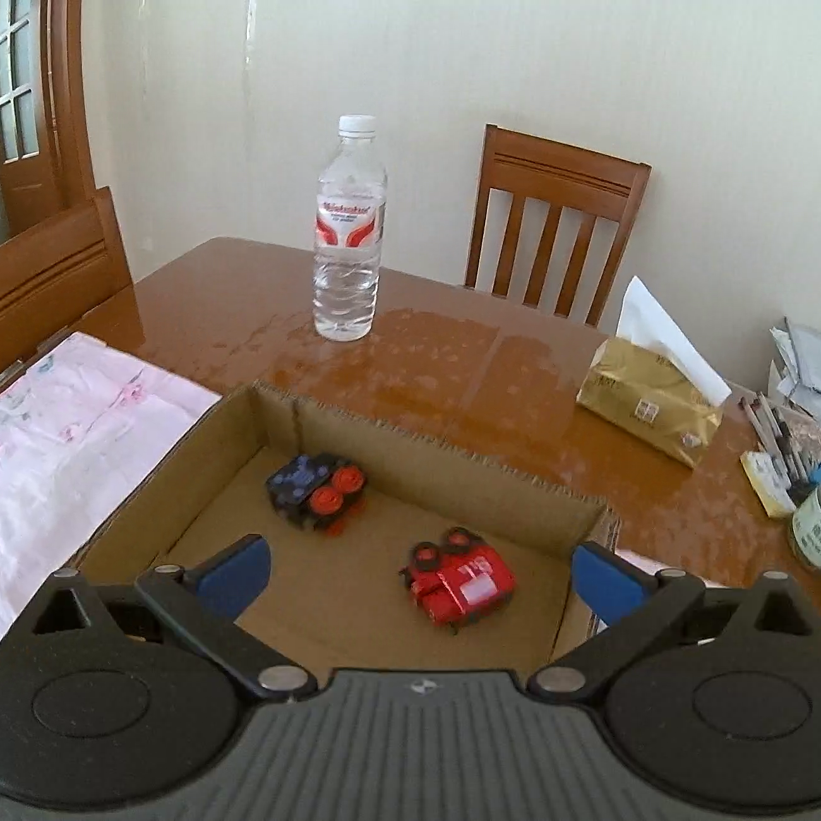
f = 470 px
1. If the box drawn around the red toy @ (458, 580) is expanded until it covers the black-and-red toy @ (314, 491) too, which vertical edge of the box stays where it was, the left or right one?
right
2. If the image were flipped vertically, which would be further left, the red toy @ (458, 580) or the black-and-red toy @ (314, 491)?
the black-and-red toy
